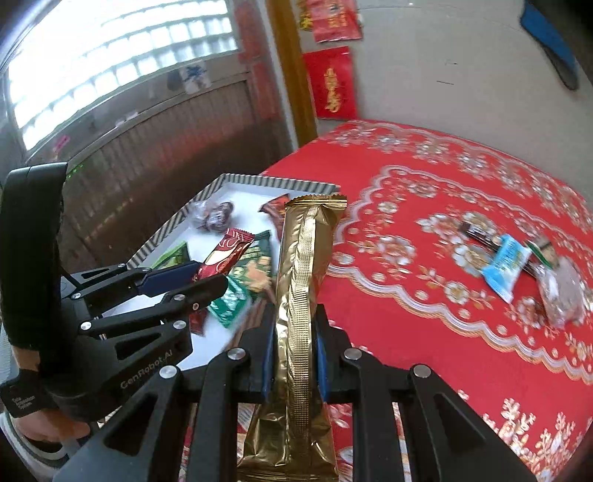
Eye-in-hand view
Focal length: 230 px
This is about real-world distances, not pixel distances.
point x=486, y=273 to point x=361, y=59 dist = 670 millimetres
point x=361, y=59 depth (from camera) = 485 millimetres
proximity winner point x=486, y=273 vs point x=139, y=145 = Point x=486, y=273
distance camera to point x=223, y=302 = 212 millimetres
